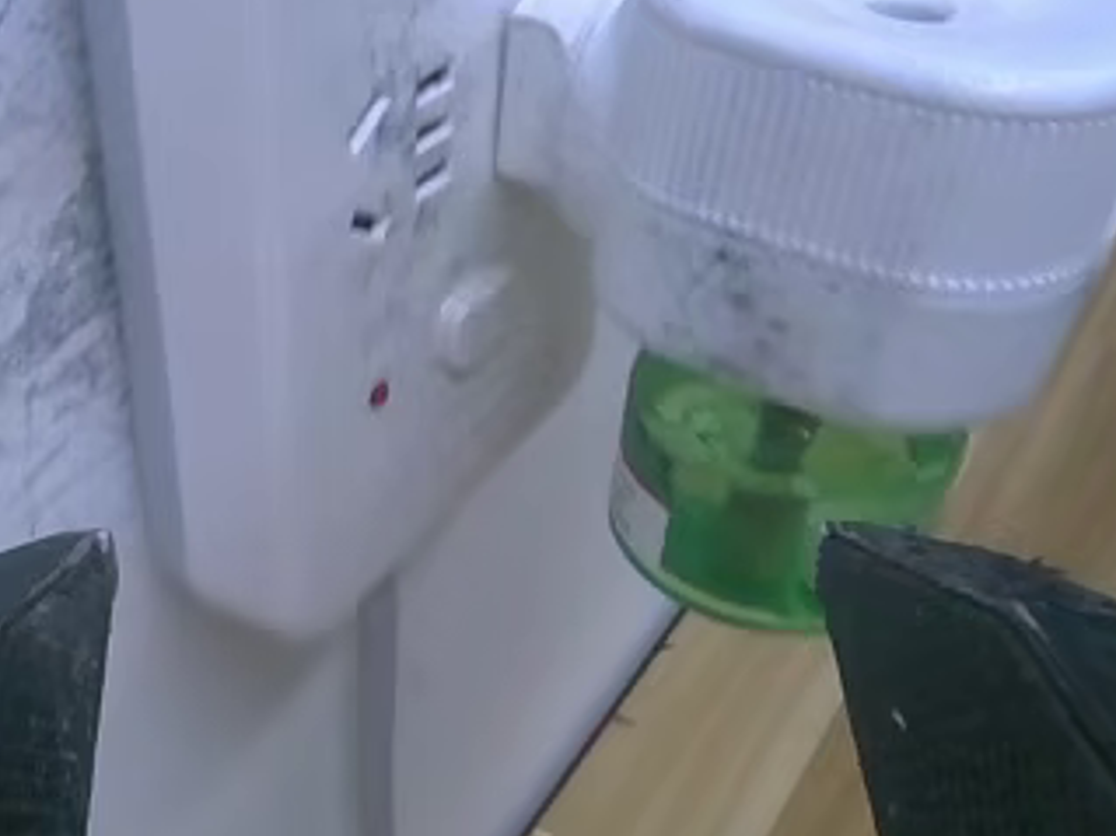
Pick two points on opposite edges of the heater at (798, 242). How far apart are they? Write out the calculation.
Real size: about 6.7 cm
Endpoints: (499, 138), (1067, 336)
Size in the image = sqrt((1067 - 499)^2 + (336 - 138)^2) = 602 px
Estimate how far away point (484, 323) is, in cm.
18.2
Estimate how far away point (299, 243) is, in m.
0.15
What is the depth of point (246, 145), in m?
0.14
